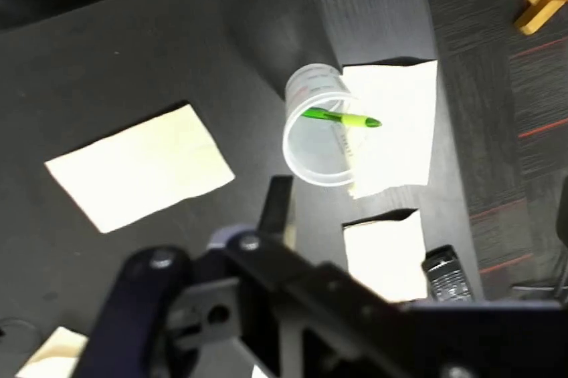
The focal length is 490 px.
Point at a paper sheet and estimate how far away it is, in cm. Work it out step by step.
Position in the image: (152, 166)
Edges: (73, 198), (214, 141)
Size in pixels = sqrt((214 - 73)**2 + (198 - 141)**2) = 152 px
Real size ~ 16.8 cm
Distance = focal length * real size / size in pixels = 490 * 16.8 / 152 = 54.2 cm
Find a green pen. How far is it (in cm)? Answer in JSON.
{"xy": [351, 119], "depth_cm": 44.7}
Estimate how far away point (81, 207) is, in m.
0.548
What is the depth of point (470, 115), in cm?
169.8
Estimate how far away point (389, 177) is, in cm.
60.2
